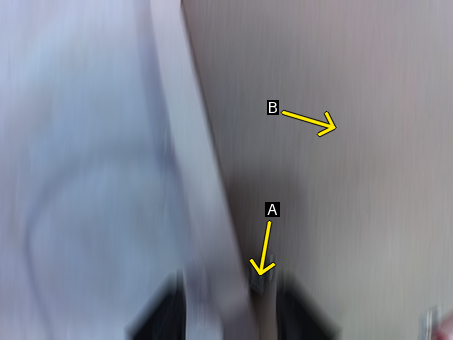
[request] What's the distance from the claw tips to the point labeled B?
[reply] 0.087 metres.
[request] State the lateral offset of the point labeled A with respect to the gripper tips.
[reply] Right: 0.014 metres.
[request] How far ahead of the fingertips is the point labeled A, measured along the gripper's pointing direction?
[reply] 0.013 metres.
